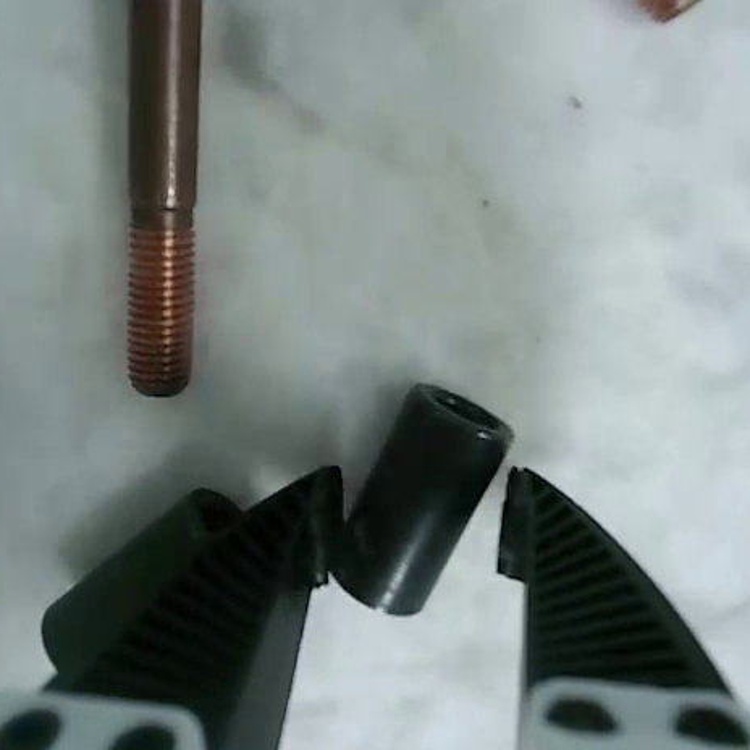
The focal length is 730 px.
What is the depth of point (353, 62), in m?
0.102
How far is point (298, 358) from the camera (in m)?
0.113
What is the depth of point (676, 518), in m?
0.122
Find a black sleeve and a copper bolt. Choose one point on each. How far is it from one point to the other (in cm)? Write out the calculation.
Black sleeve: pixel (421, 500), depth: about 10.8 cm
Copper bolt: pixel (160, 194), depth: about 10.0 cm
Offset across the image: about 5.6 cm
Depth offset = 10.8 - 10.0 = 0.8 cm
Total distance = sqrt(offset across the image^2 + depth offset^2) = sqrt(5.6^2 + 0.8^2) = 5.7 cm
